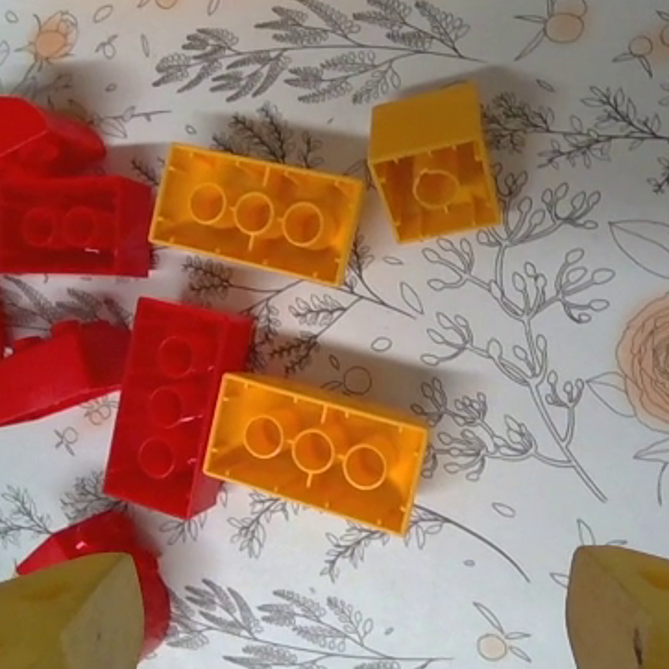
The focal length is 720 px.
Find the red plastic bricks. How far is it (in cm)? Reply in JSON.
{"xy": [176, 401], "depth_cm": 22.3}
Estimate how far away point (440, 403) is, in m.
0.22
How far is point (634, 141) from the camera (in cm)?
20.8
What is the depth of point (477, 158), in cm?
19.4
